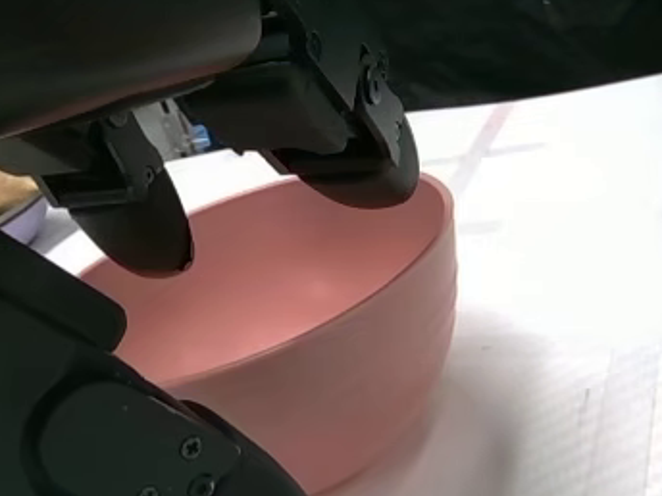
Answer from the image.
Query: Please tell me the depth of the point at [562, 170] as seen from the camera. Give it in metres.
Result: ~0.348 m
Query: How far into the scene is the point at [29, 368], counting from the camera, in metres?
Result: ~0.087 m
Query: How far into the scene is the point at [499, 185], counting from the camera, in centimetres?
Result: ~35.4 cm
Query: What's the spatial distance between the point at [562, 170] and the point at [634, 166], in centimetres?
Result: ~3.1 cm
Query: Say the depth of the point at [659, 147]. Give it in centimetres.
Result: ~33.8 cm
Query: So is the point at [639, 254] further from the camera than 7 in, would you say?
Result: yes
